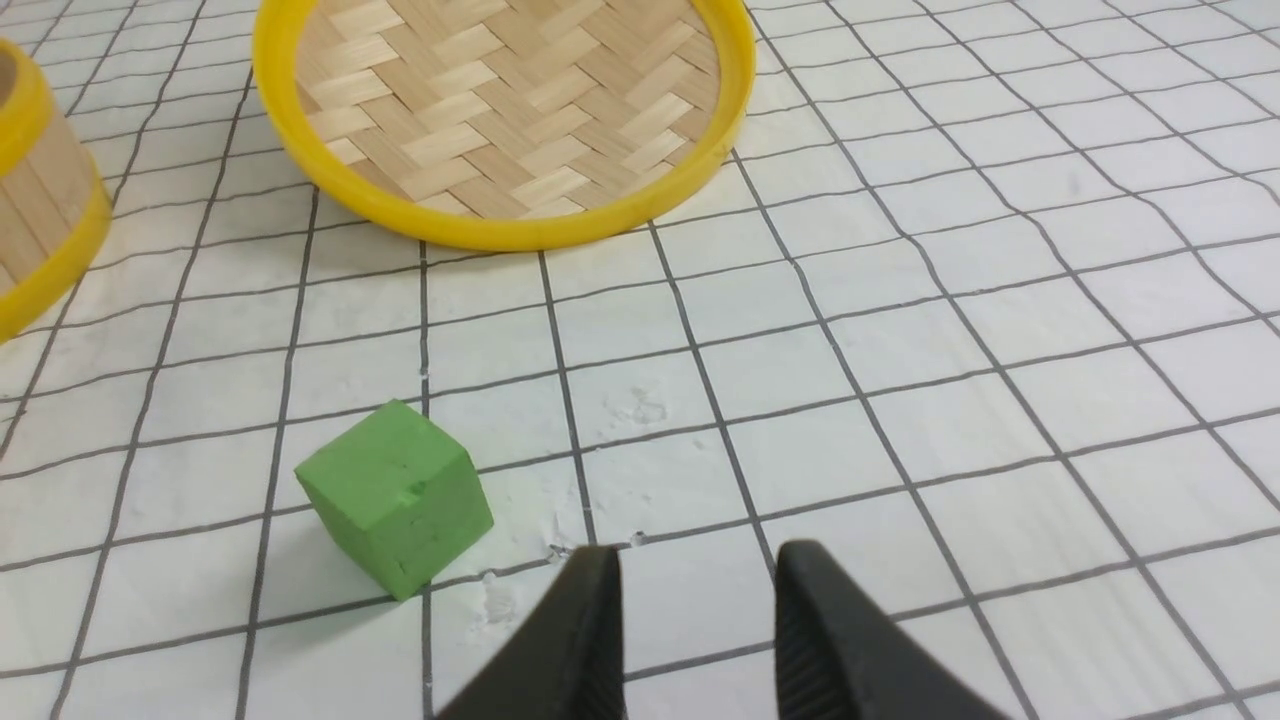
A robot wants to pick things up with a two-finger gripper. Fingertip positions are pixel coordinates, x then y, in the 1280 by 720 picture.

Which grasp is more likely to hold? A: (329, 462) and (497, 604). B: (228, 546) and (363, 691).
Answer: A

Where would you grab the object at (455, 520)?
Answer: [[276, 497], [499, 613]]

